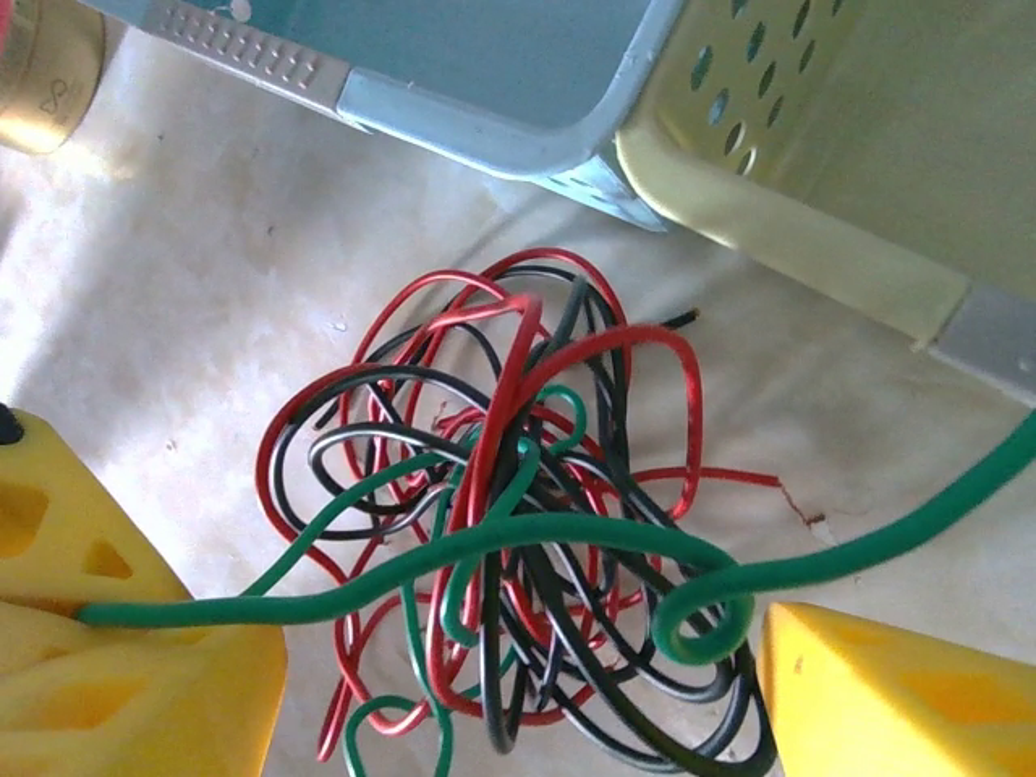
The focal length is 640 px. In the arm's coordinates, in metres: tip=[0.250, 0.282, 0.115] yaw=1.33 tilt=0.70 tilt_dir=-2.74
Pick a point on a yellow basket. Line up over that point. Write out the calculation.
Yellow basket: at (847, 141)
Spot straight below the gripper: (678, 545)
Offset right in the picture ≈ 0.049 m
Offset up in the picture ≈ 0.110 m
Picture right, in the arm's axes = (cos(yaw), sin(yaw)) = (cos(1.33), sin(1.33)) = (0.238, 0.971)
Picture up, in the arm's axes = (-sin(yaw), cos(yaw)) = (-0.971, 0.238)
Move = offset right * picture right + offset up * picture up = 0.049 * (0.238, 0.971) + 0.110 * (-0.971, 0.238) = (-0.095, 0.074) m
New position = tip + move = (0.250, 0.282) + (-0.095, 0.074) = (0.155, 0.356) m
Distance to move = sqrt((-0.095)^2 + 0.074^2) = 0.120 m
Lined up before moving (within 0.02 m)? 0.120 >= 0.02, so no
